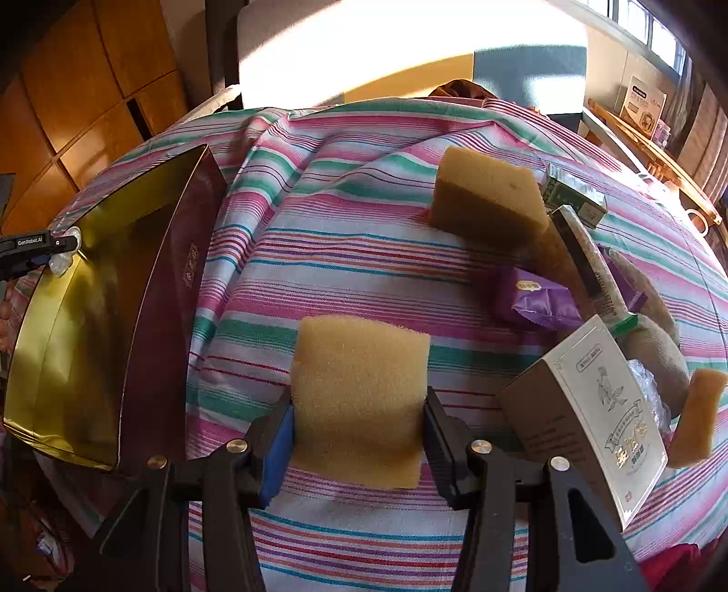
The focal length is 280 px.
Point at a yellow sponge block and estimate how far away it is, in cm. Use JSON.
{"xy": [359, 396], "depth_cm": 10.1}
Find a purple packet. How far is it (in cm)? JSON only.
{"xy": [537, 301], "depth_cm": 11.9}
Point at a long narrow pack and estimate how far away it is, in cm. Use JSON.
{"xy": [591, 269], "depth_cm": 12.6}
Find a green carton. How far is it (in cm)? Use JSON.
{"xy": [572, 196], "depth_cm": 18.8}
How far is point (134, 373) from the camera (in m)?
0.10
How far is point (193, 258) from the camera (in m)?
0.17
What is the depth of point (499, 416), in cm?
12.9
